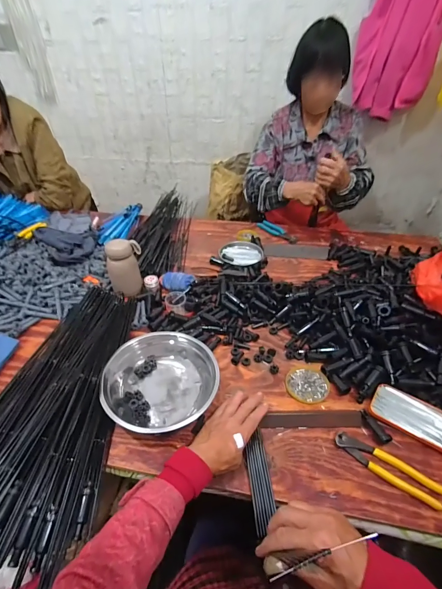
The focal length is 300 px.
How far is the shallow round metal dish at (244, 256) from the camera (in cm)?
93.4
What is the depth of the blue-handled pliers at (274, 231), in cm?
104.2
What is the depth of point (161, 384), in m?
0.536
